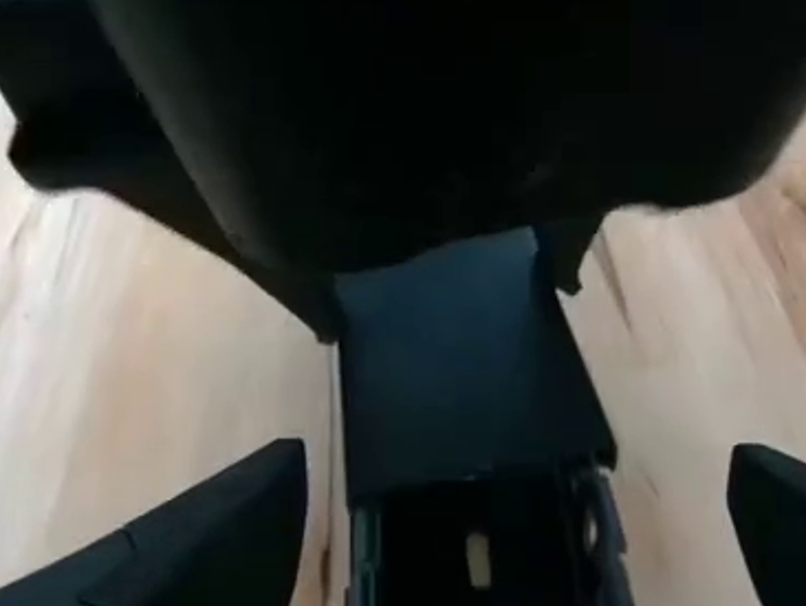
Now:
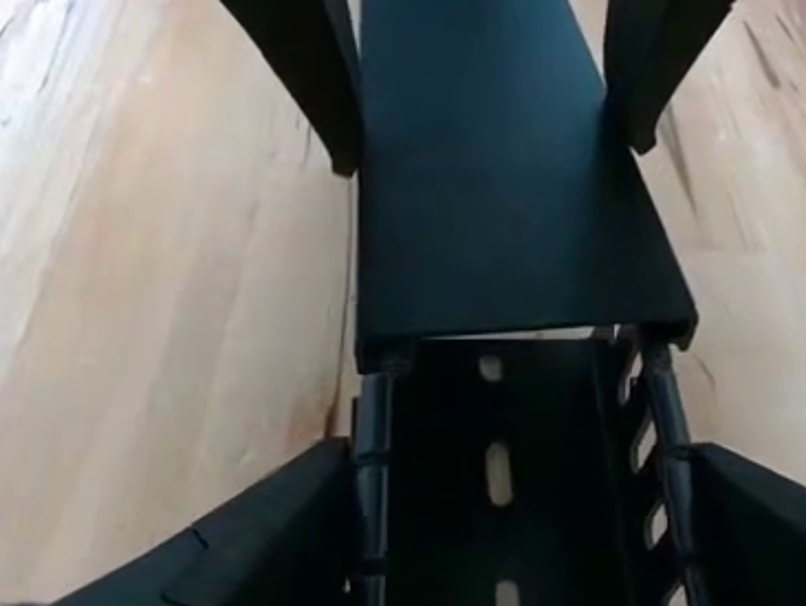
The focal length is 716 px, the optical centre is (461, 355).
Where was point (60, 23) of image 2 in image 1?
[67, 219]
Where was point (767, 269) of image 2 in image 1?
[697, 379]
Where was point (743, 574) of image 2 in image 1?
on the gripper
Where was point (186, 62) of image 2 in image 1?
[179, 242]
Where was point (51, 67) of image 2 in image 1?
[64, 258]
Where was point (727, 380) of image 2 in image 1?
[667, 485]
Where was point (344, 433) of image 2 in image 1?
[338, 569]
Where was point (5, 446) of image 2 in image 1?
out of view
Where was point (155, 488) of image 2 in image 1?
out of view
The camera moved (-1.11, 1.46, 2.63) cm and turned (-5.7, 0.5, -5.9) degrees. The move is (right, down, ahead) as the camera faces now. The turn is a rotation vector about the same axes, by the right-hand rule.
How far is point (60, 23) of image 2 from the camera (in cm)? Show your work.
Same point in image 1: (67, 219)
Lens distortion: small
With the camera's turn undone = (67, 219) rotated by (5.7, -0.5, 5.9) degrees = (68, 101)
Shift in y = 101 - 23 = 78 px
Pixels from centre = 101 - 355 = -254 px
Depth = (focal length × move down - pixels from centre × move ahead) / shift = (716 × 1.46 - (-254) × 2.63) / 78 = (1045.36 - (-668.02)) / 78 = 1713.38 / 78 = 22.0 cm
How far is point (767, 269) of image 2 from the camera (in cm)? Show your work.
Same point in image 1: (697, 379)
Lens distortion: small
With the camera's turn undone = (697, 379) rotated by (5.7, -0.5, 5.9) degrees = (690, 332)
Shift in x = 690 - 767 = -77 px
Pixels from centre = 690 - 461 = 229 px
Depth = (focal length × move right - pixels from centre × move ahead) / shift = (716 × (-1.11) - 229 × 2.63) / (-77) = (-794.76 - 602.27) / (-77) = -1397.03 / (-77) = 18.1 cm
